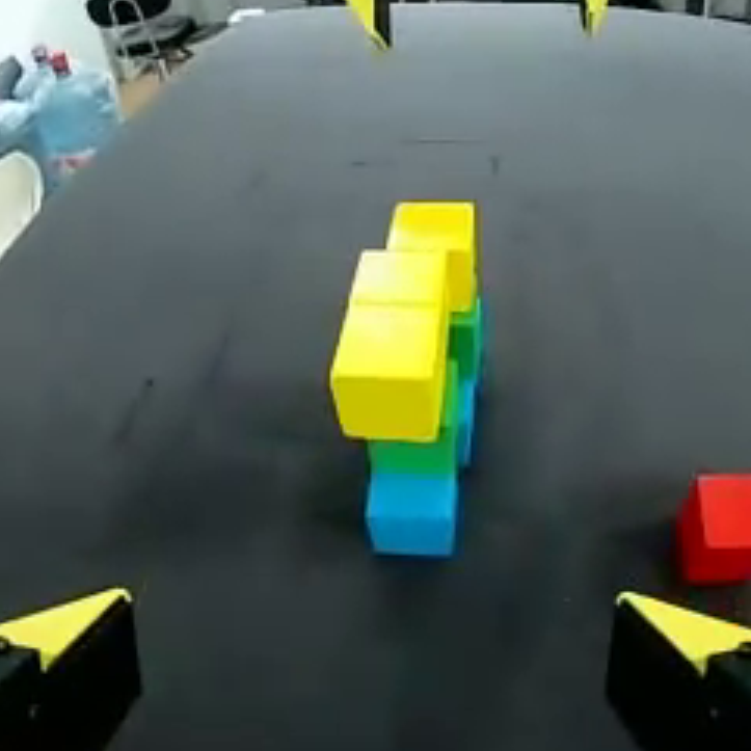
Question: If the arm on the image's left takes whichever of the two is further left, which does it take, the green cube at x=384, y=456 or the red cube at x=730, y=534?
Answer: the green cube

Question: After img = np.flipud(img), which side of the green cube at x=384, y=456 is the red cube at x=730, y=534 on, left or right?
Answer: right

Question: After mirroring the image left-to-right, which would appear higher, the yellow cube at x=391, y=363 or the red cube at x=730, y=534?
Answer: the yellow cube

